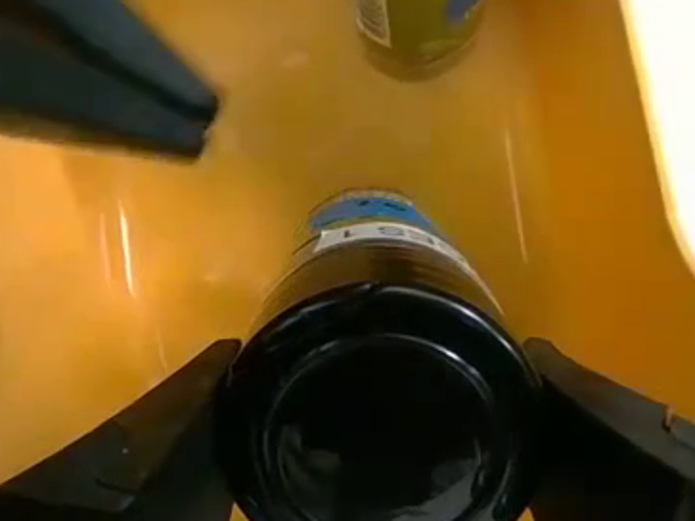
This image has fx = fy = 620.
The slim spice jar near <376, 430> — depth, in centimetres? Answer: 8.3 centimetres
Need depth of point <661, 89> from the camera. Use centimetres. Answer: 22.0 centimetres
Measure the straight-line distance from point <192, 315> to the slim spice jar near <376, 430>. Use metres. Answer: 0.160 metres
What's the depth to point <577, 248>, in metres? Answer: 0.198 metres
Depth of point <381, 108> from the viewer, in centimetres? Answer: 22.9 centimetres
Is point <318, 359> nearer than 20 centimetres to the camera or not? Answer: yes
